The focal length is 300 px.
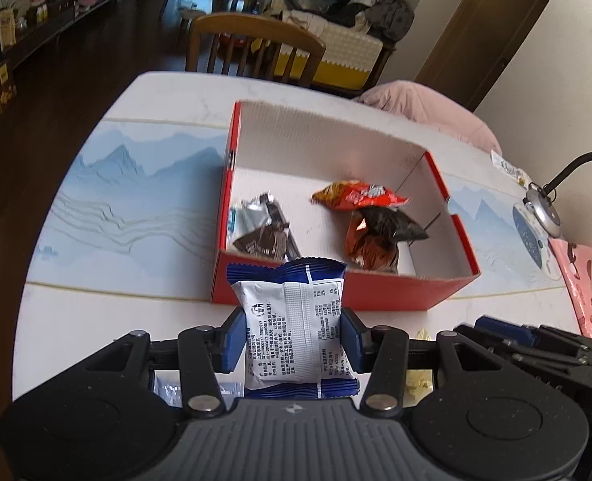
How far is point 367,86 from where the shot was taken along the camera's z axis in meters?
1.995

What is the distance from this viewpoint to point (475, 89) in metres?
2.106

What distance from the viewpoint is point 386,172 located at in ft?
1.442

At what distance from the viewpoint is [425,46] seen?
1.768 metres

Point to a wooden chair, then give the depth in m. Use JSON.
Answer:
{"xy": [259, 28], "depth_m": 0.796}

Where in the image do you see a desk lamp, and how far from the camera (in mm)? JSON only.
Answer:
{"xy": [547, 211], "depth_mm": 683}

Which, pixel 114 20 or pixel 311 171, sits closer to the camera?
pixel 311 171

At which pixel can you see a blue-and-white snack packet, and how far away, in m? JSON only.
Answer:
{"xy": [293, 328], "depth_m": 0.142}

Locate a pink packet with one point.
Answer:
[580,287]

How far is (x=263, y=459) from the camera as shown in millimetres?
43

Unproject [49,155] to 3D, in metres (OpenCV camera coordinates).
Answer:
(-1.308, -0.457, 1.159)

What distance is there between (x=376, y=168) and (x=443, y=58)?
220.0 cm

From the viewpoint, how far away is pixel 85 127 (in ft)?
4.370

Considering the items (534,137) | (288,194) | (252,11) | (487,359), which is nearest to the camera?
(487,359)

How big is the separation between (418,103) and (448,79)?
1.753m

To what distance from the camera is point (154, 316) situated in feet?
0.890

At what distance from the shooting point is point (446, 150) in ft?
2.185

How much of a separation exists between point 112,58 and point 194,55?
1733 mm

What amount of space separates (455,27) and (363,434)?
2536 millimetres

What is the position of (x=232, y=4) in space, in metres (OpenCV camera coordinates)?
(-0.845, -3.168, 3.077)

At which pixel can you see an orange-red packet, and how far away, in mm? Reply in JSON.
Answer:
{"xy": [357, 195], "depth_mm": 365}

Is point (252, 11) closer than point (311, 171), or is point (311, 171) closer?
point (311, 171)

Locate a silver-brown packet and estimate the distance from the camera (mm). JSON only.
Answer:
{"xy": [260, 231], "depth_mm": 300}
